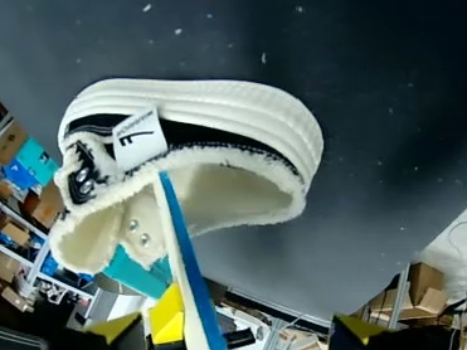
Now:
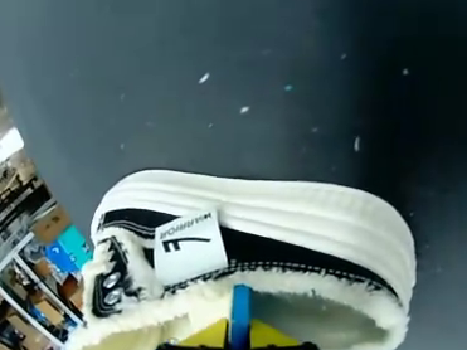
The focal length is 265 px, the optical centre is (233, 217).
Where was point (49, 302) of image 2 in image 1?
[14, 223]
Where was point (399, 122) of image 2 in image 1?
[297, 43]
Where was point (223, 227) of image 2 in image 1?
[162, 120]
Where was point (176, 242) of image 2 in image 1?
[129, 137]
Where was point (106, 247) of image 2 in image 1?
[73, 150]
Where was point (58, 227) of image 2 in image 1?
[15, 145]
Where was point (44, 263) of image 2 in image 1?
[4, 185]
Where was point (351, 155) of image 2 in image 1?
[260, 65]
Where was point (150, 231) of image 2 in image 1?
[108, 130]
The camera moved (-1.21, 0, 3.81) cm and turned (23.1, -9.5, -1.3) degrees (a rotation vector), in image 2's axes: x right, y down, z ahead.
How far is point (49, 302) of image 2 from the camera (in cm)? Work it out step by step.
Same point in image 1: (14, 223)
Lens distortion: too large to triangulate
Estimated depth ≈ 202.1 cm
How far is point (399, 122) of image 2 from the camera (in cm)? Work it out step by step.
Same point in image 1: (297, 43)
Lens distortion: too large to triangulate
Estimated depth ≈ 7.8 cm
